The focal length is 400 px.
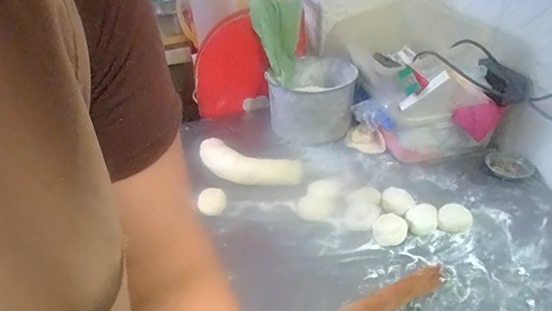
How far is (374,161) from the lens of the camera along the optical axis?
87.2 cm

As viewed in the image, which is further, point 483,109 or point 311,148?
point 311,148

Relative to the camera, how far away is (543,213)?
27.54 inches

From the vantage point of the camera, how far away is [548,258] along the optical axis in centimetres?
60.8

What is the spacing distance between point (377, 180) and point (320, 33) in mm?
449

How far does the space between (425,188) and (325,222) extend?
21.9 centimetres

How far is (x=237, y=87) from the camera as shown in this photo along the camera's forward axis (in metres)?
1.08

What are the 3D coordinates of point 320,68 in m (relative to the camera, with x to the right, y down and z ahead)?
(0.115, -0.225, 1.024)

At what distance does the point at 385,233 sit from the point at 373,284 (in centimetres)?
10.4

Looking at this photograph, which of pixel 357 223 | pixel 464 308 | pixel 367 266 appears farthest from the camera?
pixel 357 223

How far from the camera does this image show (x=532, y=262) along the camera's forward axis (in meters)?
0.61

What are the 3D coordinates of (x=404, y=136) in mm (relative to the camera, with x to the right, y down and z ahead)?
(262, -38, 807)

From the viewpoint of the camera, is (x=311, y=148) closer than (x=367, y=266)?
No

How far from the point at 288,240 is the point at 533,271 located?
37.8 cm

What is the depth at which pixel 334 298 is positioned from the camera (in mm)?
579

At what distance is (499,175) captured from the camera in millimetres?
772

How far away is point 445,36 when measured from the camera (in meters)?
0.88

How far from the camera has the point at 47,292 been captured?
0.19m

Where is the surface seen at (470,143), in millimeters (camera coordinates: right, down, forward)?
(388, -24, 790)

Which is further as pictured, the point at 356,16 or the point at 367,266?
the point at 356,16

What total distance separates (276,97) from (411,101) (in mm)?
298

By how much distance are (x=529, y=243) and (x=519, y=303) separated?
0.13 m

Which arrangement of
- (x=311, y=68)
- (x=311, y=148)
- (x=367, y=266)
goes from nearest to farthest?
1. (x=367, y=266)
2. (x=311, y=148)
3. (x=311, y=68)
